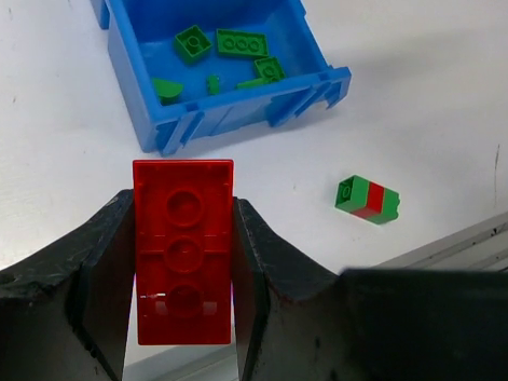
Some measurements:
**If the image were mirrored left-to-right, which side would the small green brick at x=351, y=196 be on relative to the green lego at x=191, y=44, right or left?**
Left

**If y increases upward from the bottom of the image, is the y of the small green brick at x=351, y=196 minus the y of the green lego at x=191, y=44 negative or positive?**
Negative

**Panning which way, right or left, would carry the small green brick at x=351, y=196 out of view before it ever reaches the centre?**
Left

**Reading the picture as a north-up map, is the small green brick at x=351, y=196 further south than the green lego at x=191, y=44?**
Yes

